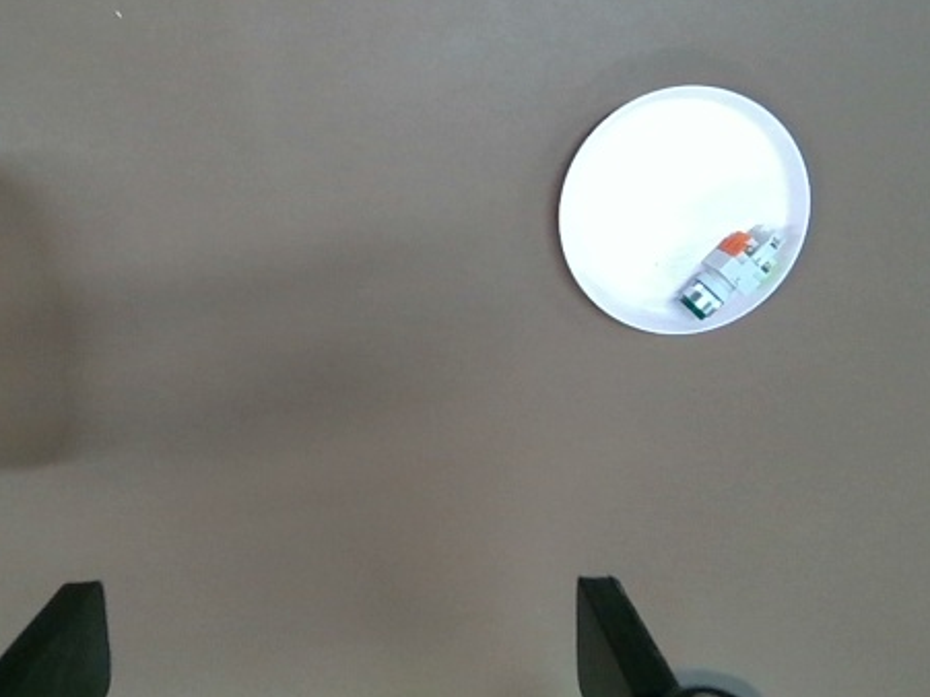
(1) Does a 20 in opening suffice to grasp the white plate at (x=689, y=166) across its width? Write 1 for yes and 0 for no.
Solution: 1
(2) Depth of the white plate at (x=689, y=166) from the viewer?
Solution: 59.8 cm or so.
